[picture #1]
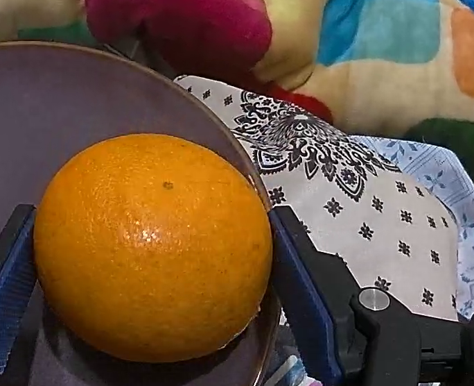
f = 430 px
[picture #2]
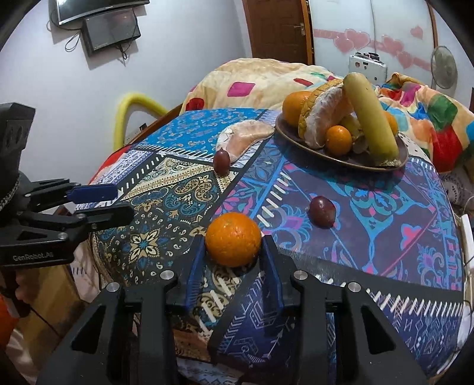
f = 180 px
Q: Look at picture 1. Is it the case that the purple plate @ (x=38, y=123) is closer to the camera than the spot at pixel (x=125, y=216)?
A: nope
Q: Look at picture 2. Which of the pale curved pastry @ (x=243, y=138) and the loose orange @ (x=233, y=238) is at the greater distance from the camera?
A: Probably the pale curved pastry.
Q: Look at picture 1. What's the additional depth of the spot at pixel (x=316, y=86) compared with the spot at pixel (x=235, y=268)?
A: About 25.5 cm further away.
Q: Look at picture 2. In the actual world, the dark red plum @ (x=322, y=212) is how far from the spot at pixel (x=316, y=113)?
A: Around 11.2 cm.
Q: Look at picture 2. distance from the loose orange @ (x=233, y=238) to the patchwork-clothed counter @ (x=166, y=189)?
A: About 12.2 cm apart.
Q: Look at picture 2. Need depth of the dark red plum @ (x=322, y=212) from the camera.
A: Maybe 12.8 cm.
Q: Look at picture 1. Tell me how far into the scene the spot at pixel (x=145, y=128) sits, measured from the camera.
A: Around 16.2 cm.
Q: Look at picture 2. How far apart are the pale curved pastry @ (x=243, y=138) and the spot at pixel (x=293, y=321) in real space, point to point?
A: It comes to 20.8 cm.
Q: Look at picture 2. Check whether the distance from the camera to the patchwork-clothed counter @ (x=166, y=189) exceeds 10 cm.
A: yep
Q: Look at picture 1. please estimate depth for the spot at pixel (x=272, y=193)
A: Close to 16.4 cm.
